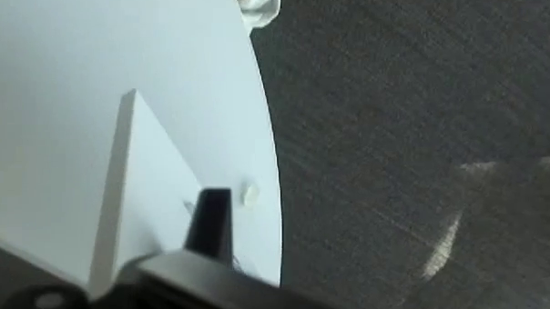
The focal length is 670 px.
camera-to-spot at pixel (14,192) distance	42.8cm
camera-to-spot at pixel (5,104) distance	40.8cm
larger camera distance the spot at pixel (126,84) or the spot at pixel (401,50)	The spot at pixel (401,50)
sensor-to-spot at pixel (394,52) distance	118.9cm
depth reading for the spot at pixel (459,231)	133.6cm
distance from camera to the spot at pixel (302,226)	128.4cm
